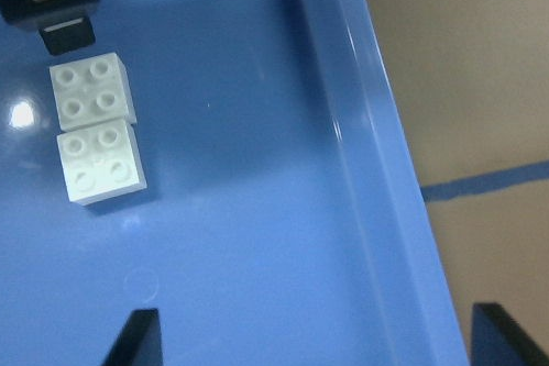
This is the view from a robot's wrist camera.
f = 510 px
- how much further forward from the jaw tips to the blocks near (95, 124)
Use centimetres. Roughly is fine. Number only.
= 9
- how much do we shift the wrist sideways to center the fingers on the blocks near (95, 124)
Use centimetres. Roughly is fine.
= left by 10
